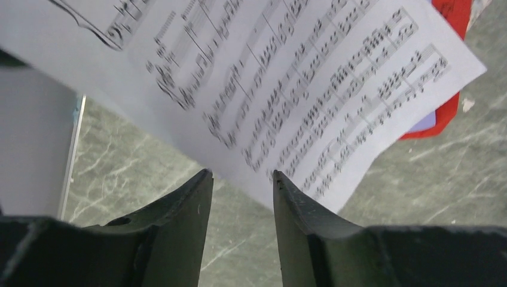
Reading this image like a line of English text, which would you reach first, the white sheet-music page seen at (287, 89) or the red page seen at (445, 113)?
Answer:
the white sheet-music page
If a bug swapped left and right in a detector, which object would it wrongly call the left one, the red page seen at (445, 113) or the white sheet-music page seen at (287, 89)?
Answer:
the red page
